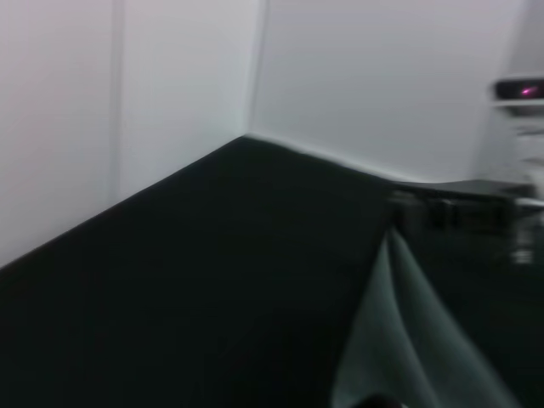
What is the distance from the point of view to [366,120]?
88.4 cm

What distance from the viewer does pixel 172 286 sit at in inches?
19.61

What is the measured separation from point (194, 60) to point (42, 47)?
0.274 metres

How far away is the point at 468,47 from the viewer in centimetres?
80.1

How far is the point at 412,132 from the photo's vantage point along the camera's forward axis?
868mm

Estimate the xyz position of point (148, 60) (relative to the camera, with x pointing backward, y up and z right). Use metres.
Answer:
(-0.595, 0.166, -0.135)

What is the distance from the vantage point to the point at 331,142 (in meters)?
0.916

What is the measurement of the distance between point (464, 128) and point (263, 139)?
33.9 cm

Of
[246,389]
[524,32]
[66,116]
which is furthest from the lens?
[524,32]

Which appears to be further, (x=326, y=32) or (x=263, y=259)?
(x=326, y=32)

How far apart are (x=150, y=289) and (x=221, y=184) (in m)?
0.270

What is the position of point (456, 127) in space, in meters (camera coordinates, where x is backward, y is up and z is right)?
(-0.846, 0.127, 0.309)

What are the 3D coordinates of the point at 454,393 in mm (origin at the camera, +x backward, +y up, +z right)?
(-440, -158, 158)

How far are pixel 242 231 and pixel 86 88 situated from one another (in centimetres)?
23.4

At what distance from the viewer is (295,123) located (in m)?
0.924

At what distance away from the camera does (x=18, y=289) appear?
0.455 m

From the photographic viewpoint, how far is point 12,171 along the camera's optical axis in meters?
0.454

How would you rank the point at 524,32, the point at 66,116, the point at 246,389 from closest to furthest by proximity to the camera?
the point at 246,389
the point at 66,116
the point at 524,32

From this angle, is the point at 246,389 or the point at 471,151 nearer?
the point at 246,389

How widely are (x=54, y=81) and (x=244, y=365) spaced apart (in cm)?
30.0

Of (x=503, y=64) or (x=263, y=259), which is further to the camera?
(x=503, y=64)

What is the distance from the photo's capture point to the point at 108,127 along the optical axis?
559 mm

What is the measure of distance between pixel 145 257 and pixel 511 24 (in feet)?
2.079
